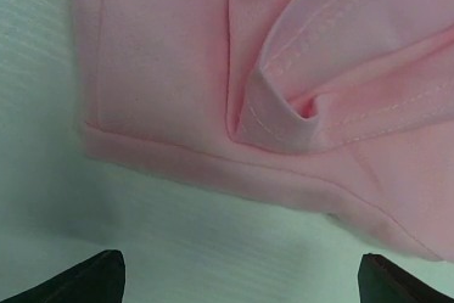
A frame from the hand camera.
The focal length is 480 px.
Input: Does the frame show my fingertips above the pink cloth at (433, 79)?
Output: no
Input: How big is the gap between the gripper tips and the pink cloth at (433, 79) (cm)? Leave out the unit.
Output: 9.3
